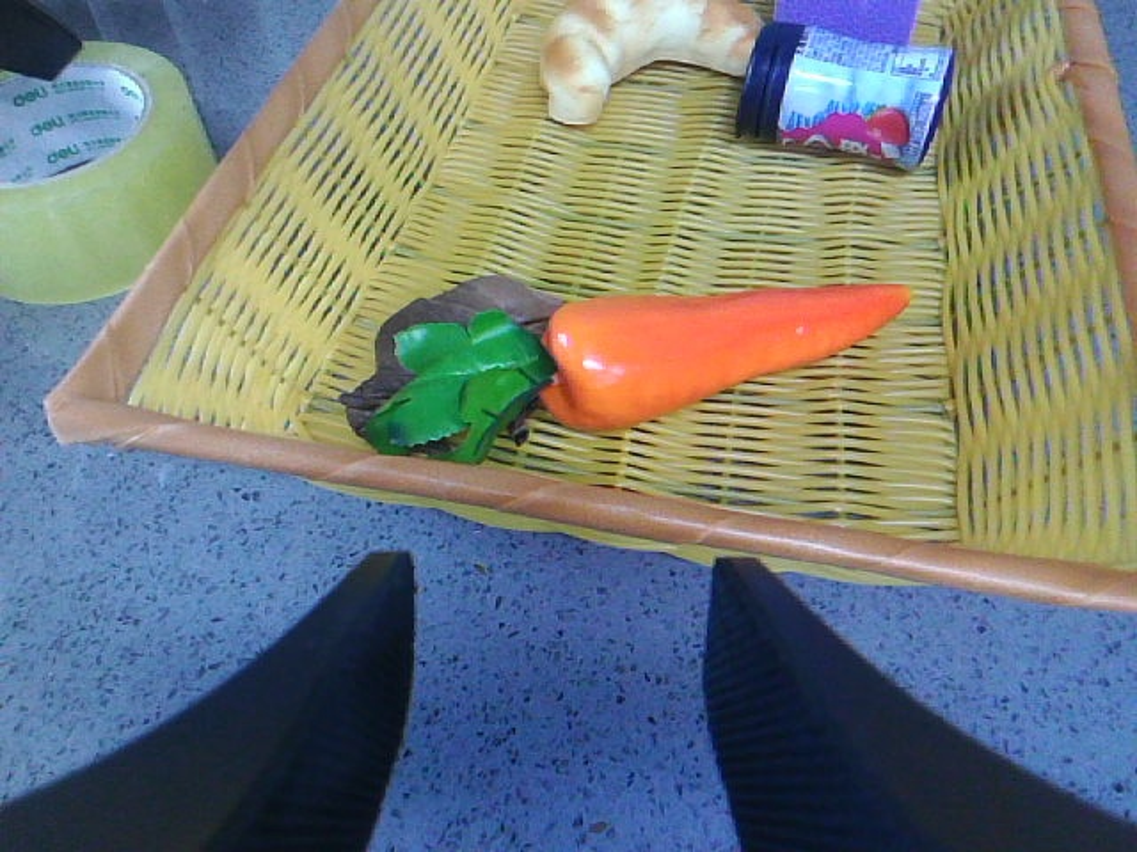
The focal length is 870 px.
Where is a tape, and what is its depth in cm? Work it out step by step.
Location: (73, 137)
Edges: (107, 43), (107, 293)
Apparent span = 293 - 43 = 250 px
Actual span ≈ 11.0 cm
Distance = focal length * actual span / apparent span = 870 * 11.0 / 250 = 38.3 cm
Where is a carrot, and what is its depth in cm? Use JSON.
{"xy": [636, 359], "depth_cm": 26.5}
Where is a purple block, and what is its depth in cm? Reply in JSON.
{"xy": [878, 27], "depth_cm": 38.0}
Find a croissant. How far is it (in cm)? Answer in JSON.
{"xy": [601, 39], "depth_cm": 38.7}
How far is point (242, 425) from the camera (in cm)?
26.9
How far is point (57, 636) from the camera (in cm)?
27.0
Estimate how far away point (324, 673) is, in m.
0.081
